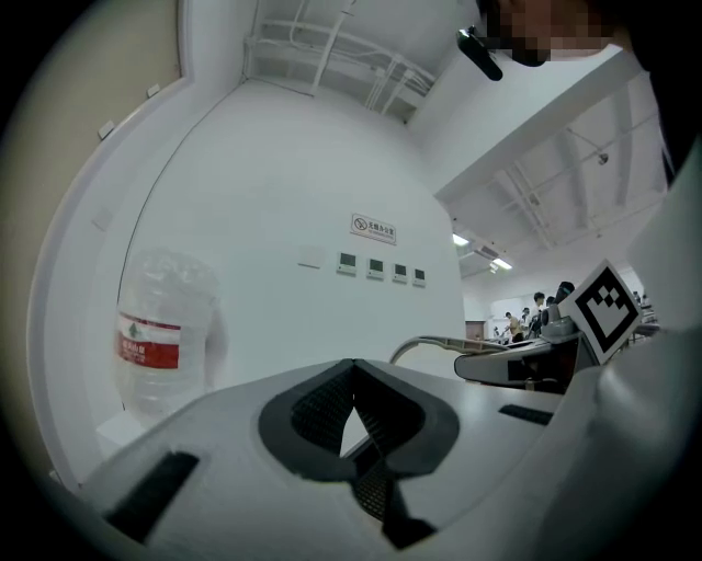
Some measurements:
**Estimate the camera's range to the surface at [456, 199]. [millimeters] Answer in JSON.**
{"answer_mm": 1118}

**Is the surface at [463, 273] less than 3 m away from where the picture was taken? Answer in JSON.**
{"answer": false}

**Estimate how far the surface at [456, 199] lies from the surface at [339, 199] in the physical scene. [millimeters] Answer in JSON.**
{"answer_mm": 1009}

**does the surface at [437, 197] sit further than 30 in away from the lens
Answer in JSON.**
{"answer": true}

